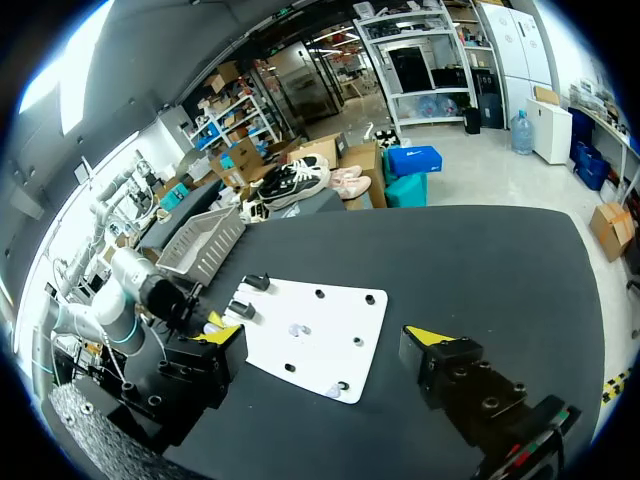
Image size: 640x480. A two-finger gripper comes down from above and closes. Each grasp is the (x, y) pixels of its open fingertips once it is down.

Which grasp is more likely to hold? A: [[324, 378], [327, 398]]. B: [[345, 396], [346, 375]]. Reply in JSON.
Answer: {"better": "B", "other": "misses"}

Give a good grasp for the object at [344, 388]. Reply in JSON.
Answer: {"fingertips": [[344, 367], [345, 404]]}

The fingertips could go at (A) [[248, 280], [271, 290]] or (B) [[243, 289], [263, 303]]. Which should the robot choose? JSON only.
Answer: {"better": "A", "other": "misses"}

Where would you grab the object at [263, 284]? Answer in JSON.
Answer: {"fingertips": [[252, 299], [272, 272]]}

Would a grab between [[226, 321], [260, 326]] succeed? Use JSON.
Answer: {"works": false, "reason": "slips"}

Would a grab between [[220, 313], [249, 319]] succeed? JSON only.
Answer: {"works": false, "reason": "finger_hits_object"}

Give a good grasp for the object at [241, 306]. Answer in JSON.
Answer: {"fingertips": [[241, 329], [250, 296]]}

